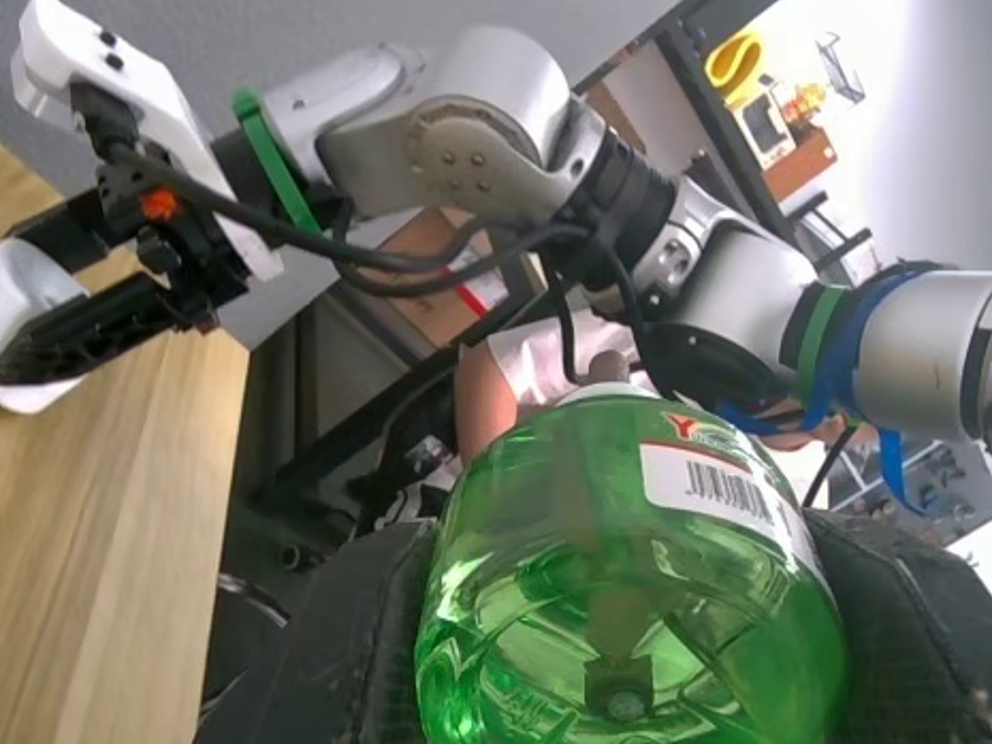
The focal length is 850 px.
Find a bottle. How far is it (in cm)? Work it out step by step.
Position in the image: (630, 657)
Edge pixels: (431, 572), (844, 654)
Span in pixels = √((844 - 431)² + (654 - 572)²) = 421 px
Real span ≈ 4.0 cm
Depth = focal length · real span / span in pixels = 850 · 4.0 / 421 = 8.1 cm
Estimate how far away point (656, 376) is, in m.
0.374
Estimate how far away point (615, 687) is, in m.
0.082
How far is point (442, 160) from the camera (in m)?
0.321
